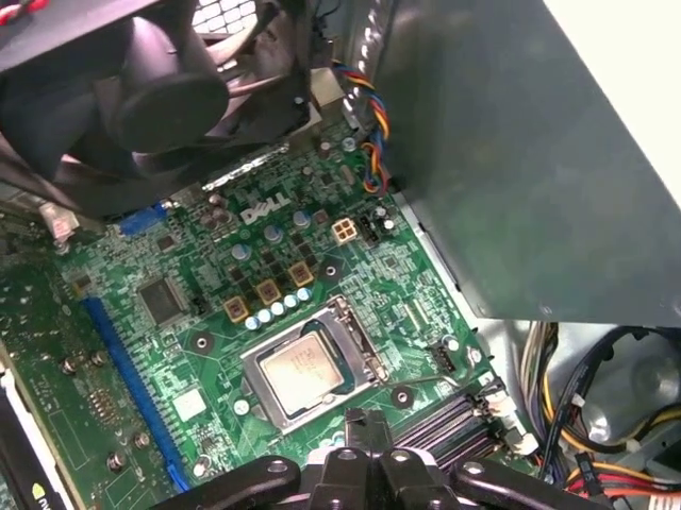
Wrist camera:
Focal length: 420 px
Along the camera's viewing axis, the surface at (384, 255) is 8.9 in out.
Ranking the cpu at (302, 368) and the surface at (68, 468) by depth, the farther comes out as the cpu at (302, 368).
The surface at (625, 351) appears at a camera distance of 9.4 in.
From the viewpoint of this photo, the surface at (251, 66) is 6.4 in away.
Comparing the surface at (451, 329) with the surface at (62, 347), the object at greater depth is the surface at (451, 329).
